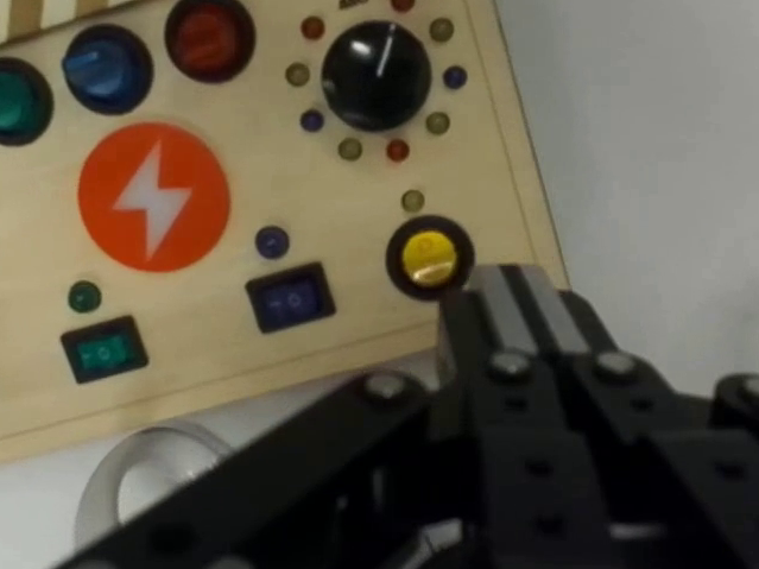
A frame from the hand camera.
The breadth of the black dial at pixel (x=378, y=75) is about 26 mm.
distance from the black dial at pixel (x=378, y=75) to the yellow switch at pixel (x=431, y=255) is roughly 49 mm
